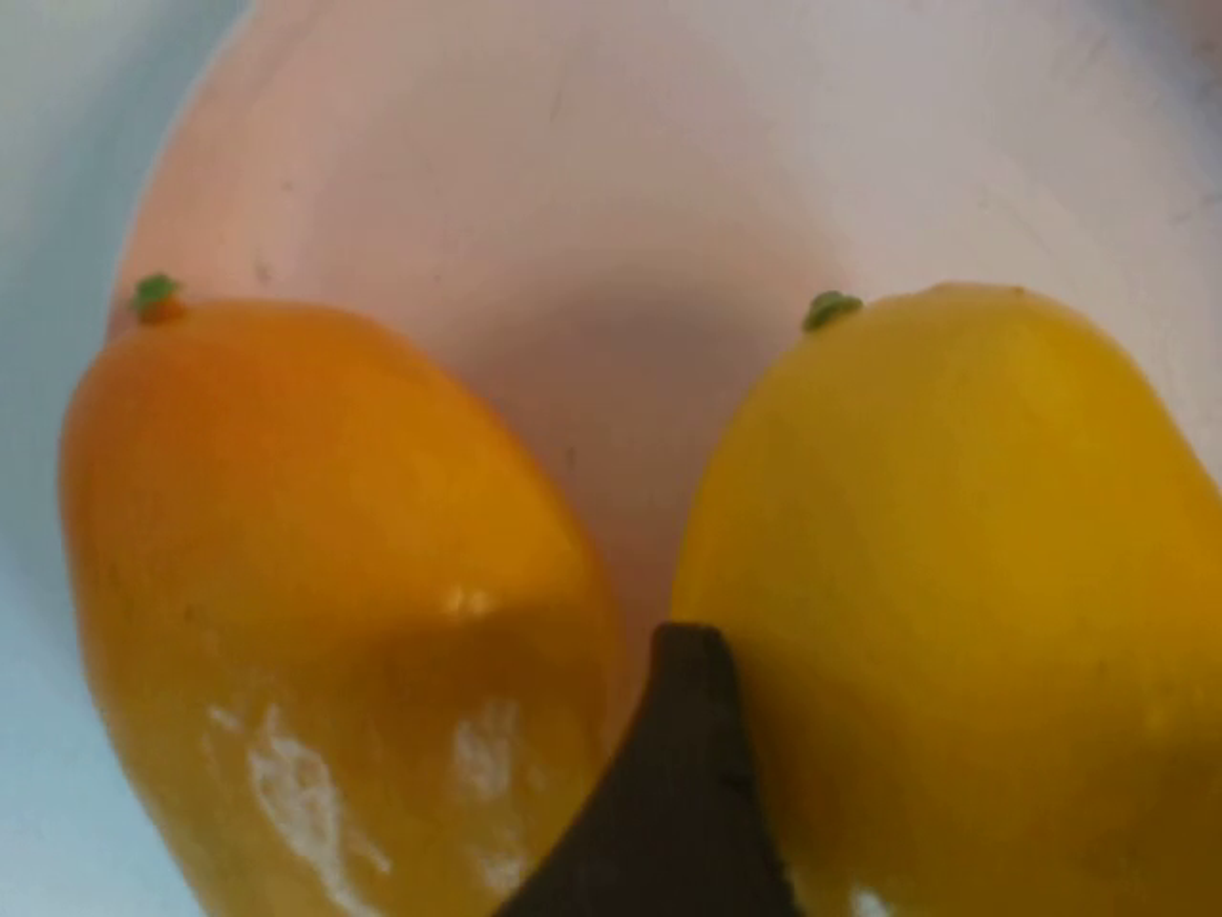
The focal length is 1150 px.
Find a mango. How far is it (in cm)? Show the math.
Location: (346, 612)
Edges: (75, 598), (610, 598)
Size in pixels = 610 - 75 = 535 px
Physical size ≈ 6.7 cm
Depth = focal length * physical size / size in pixels = 1150 * 6.7 / 535 = 14.4 cm
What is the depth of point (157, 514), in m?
0.138
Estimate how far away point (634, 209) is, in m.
0.176
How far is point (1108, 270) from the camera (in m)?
0.170
